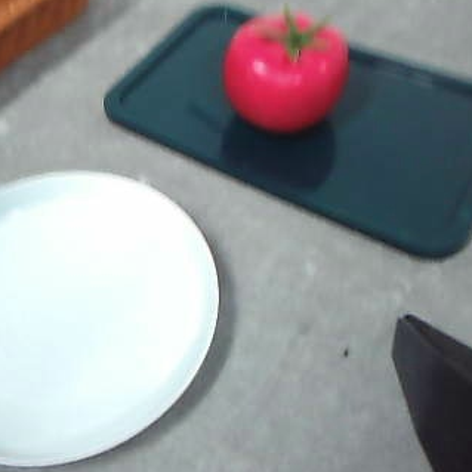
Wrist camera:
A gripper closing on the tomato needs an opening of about 7.9 centimetres.
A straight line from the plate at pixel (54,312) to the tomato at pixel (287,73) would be 20.6 centimetres long.
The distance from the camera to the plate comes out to 38.4 centimetres.
